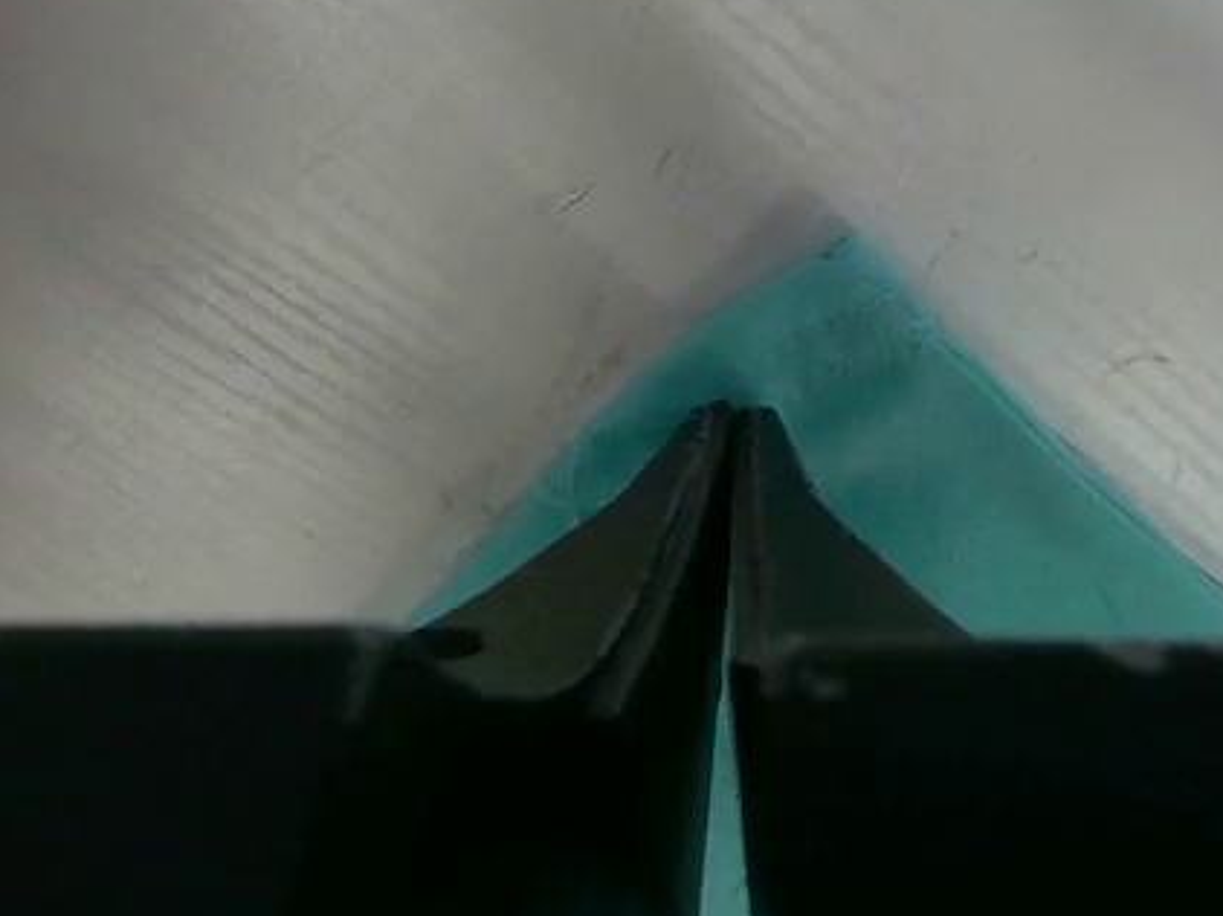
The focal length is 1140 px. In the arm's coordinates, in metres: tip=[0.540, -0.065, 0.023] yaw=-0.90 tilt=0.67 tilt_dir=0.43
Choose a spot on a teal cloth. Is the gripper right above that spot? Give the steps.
Teal cloth: pixel (1009, 531)
Spot straight below the gripper: (733, 415)
Error right in the image ≈ 0.041 m
Error up in the image ≈ -0.020 m
Image right, in the arm's axes = (cos(yaw), sin(yaw)) = (cos(-0.90), sin(-0.90)) = (0.622, -0.783)
Image up, in the arm's axes = (-sin(yaw), cos(yaw)) = (0.783, 0.622)
Move = error right × image right + error up × image up = 0.041 × (0.622, -0.783) + (-0.020) × (0.783, 0.622) = (0.010, -0.045) m
Target = tip + move = (0.540, -0.065) + (0.010, -0.045) = (0.550, -0.110) m
Distance to move = √(0.010² + (-0.045)²) = 0.046 m
Lined up (within 0.02 m)? 0.046 ≥ 0.02, so no
